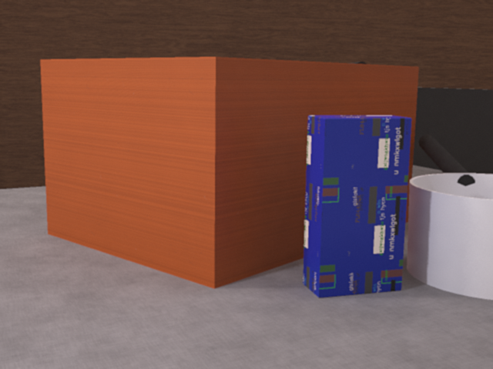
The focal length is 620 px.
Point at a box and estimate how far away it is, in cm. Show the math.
Pixel: (355, 204)
Endpoints: (354, 295), (359, 115)
Apparent size = √((359 - 354)² + (295 - 115)²) = 180 px
Actual size ≈ 16.9 cm
Depth = focal length · actual size / apparent size = 620 · 16.9 / 180 = 58.2 cm
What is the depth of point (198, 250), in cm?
60.5
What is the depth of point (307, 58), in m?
3.792
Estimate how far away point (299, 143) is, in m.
0.669
